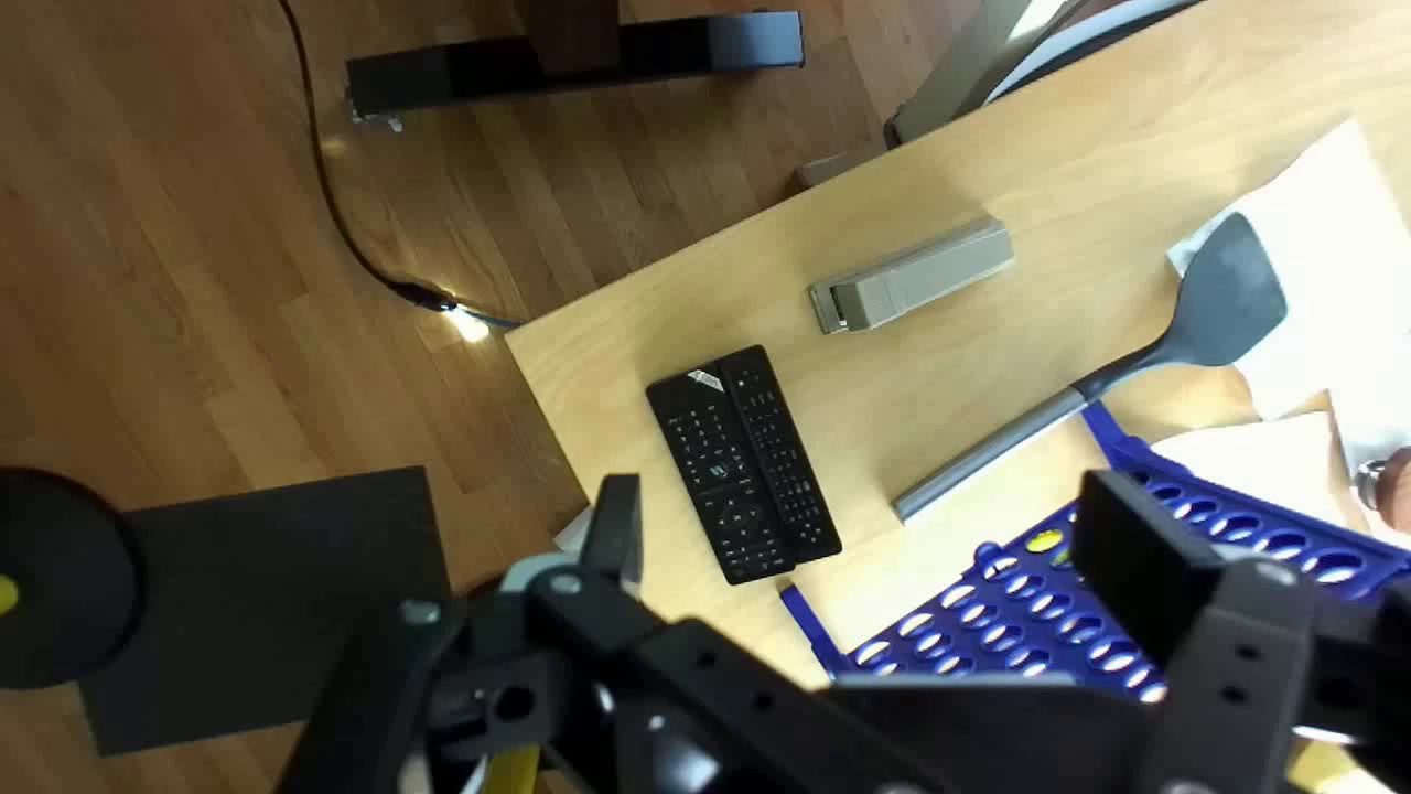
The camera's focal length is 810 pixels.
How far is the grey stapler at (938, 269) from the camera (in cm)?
52.7
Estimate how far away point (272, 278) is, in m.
1.23
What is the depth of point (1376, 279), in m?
0.60
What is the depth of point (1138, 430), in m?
0.61
